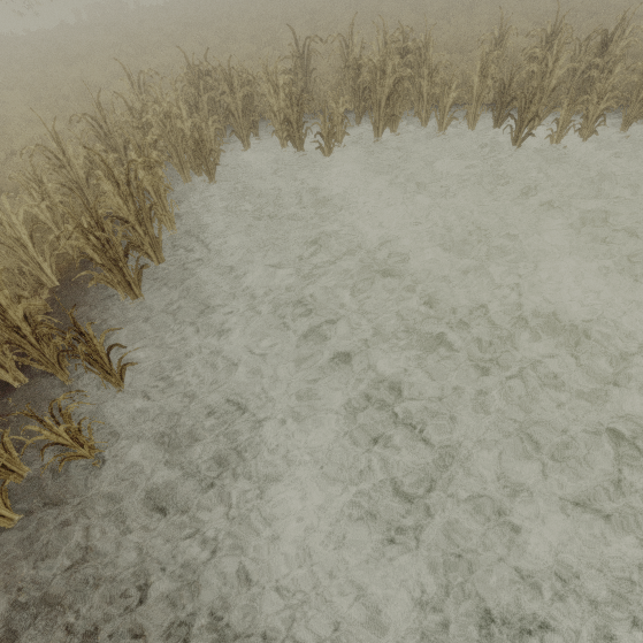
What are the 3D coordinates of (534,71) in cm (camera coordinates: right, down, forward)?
(473, -553, 837)

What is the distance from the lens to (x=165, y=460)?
13.5ft

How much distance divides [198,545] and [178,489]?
634 mm

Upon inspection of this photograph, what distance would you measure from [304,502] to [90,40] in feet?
81.5

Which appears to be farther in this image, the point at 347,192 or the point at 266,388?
the point at 347,192

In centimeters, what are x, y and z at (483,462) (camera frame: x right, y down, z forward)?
(176, 154, 392)

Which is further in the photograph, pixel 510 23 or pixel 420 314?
pixel 510 23

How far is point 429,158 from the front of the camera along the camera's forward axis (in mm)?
8704

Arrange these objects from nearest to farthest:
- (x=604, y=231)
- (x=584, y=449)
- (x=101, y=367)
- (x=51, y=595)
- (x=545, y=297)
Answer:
(x=51, y=595)
(x=584, y=449)
(x=101, y=367)
(x=545, y=297)
(x=604, y=231)

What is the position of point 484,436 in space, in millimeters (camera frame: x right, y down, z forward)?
(1868, 1321, 4137)

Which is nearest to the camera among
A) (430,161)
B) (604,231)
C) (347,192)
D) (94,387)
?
(94,387)

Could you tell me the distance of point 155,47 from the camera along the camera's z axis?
17.3 m

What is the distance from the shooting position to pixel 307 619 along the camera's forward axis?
3.08 m

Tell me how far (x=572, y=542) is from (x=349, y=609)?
2179 millimetres

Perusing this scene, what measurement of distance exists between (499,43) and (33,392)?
12.0 metres

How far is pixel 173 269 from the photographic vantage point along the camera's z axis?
21.4ft

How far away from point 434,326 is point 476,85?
6.42 metres

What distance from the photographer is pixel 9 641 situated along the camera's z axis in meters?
3.09

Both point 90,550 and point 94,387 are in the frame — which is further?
point 94,387

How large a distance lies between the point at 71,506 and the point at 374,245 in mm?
5681

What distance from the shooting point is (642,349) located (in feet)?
15.9

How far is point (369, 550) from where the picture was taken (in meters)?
3.41

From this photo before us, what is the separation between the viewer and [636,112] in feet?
26.0
